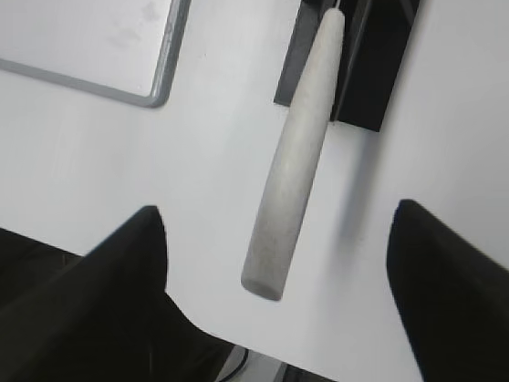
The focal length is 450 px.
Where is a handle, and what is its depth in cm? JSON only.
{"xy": [290, 180], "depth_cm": 18.2}
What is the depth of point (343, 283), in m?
0.336
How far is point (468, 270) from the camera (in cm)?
8.4
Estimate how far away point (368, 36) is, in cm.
31.2
